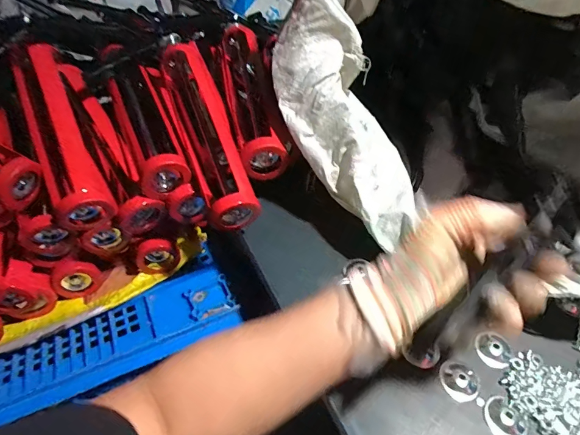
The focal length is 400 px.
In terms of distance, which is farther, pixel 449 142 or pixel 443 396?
pixel 449 142

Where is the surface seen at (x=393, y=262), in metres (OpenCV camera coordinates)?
(0.073, 0.031, 0.279)

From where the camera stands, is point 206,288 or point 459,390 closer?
point 459,390

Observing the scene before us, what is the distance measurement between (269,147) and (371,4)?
179 mm

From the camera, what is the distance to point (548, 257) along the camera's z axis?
293 millimetres

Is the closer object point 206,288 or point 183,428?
point 183,428

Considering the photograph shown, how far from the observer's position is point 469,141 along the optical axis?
479 millimetres

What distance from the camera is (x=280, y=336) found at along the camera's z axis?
289 millimetres

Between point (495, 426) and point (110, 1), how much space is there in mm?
1260

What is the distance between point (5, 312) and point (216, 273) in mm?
245

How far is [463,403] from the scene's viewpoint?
33.1cm

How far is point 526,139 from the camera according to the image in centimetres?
42.2

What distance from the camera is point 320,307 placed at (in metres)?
0.290

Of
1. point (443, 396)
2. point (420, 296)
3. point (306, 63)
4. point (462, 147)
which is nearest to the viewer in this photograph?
point (420, 296)

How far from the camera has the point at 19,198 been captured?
443 millimetres

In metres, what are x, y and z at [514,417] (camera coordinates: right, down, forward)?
(0.182, 0.162, 0.321)

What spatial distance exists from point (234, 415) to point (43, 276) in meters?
0.330

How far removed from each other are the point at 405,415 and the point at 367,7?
0.388 meters

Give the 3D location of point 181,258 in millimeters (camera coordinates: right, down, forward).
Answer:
(-144, 54, 525)

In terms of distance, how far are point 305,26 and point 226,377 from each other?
0.332 metres

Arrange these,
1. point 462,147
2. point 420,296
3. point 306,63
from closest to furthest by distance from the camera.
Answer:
point 420,296, point 306,63, point 462,147

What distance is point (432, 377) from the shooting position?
34.7 centimetres

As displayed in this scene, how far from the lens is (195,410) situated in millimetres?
277
